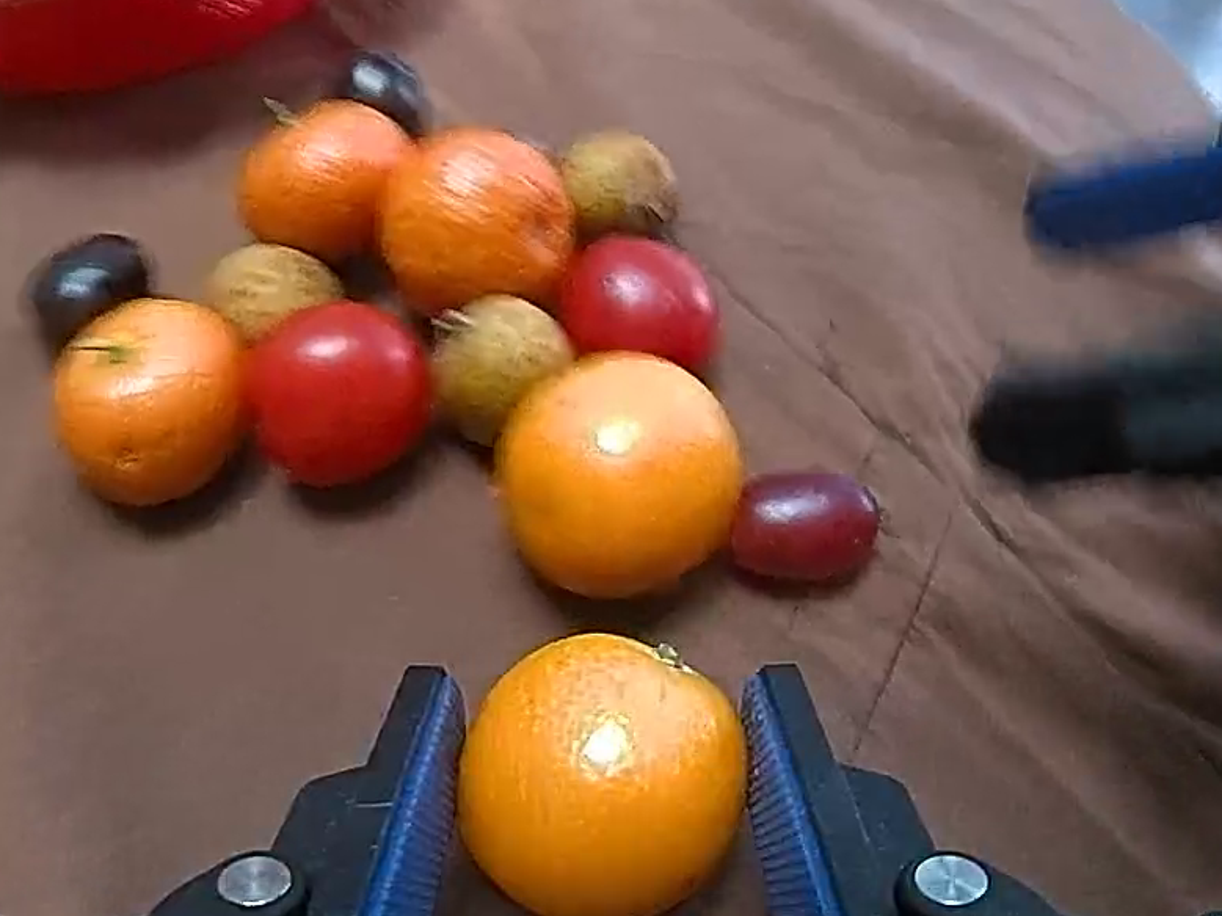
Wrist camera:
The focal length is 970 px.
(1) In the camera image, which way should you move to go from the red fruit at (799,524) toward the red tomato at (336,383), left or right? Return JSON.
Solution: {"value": "left"}
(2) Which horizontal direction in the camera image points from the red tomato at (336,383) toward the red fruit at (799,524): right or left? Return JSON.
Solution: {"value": "right"}
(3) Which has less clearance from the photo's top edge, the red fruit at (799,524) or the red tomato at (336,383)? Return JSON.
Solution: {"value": "the red tomato"}
